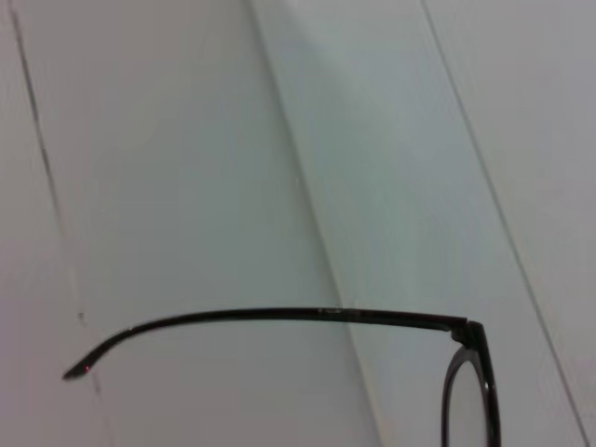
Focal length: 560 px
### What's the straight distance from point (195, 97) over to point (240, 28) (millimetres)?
111 millimetres.

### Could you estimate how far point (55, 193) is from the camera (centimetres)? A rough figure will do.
67 centimetres.

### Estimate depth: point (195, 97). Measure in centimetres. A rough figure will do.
74 centimetres.

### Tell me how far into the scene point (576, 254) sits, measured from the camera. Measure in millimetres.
468 millimetres.

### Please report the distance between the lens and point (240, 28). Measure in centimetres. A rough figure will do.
75 centimetres.

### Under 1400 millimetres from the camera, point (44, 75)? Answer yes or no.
Yes.

